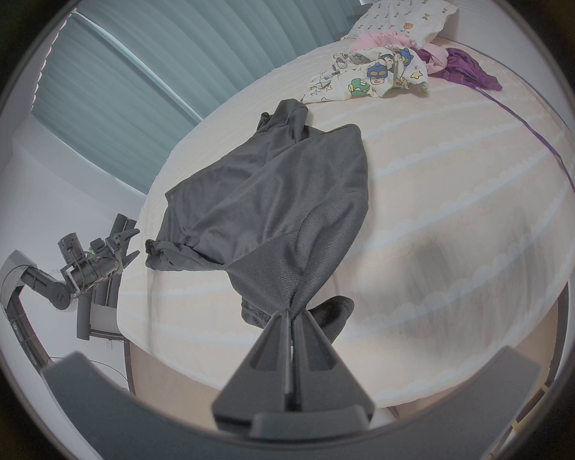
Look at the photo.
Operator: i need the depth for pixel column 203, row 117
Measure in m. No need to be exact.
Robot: 1.22
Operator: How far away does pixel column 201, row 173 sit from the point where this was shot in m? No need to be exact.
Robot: 0.38
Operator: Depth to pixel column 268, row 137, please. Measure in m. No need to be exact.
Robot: 0.29
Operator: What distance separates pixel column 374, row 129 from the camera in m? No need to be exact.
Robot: 0.20
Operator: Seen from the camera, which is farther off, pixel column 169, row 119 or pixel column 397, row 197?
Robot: pixel column 169, row 119
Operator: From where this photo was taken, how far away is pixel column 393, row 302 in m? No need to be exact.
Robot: 0.12
